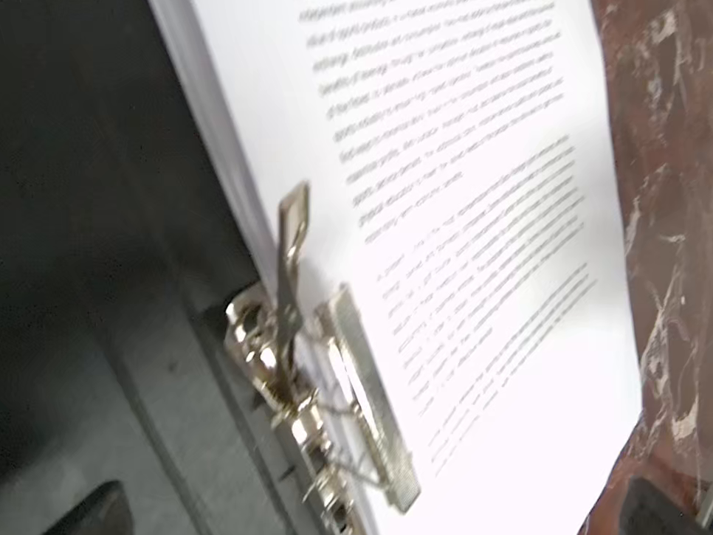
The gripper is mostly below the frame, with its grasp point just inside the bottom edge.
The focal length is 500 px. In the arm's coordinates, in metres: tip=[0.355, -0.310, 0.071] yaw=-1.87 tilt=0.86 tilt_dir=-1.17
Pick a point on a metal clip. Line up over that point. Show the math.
Metal clip: at (266, 324)
Spot straight below the gripper: (227, 430)
Error right in the picture ~ 0.010 m
Error up in the picture ~ 0.027 m
Picture right, in the arm's axes = (cos(yaw), sin(yaw)) = (cos(-1.87), sin(-1.87)) = (-0.295, -0.956)
Picture up, in the arm's axes = (-sin(yaw), cos(yaw)) = (0.956, -0.295)
Move = error right * picture right + error up * picture up = 0.010 * (-0.295, -0.956) + 0.027 * (0.956, -0.295) = (0.023, -0.018) m
Goal = tip + move = (0.355, -0.310) + (0.023, -0.018) = (0.378, -0.328) m
Length of the move = sqrt(0.023**2 + (-0.018)**2) = 0.029 m
Lined up to begin with (within 0.02 m)? 0.029 >= 0.02, so no
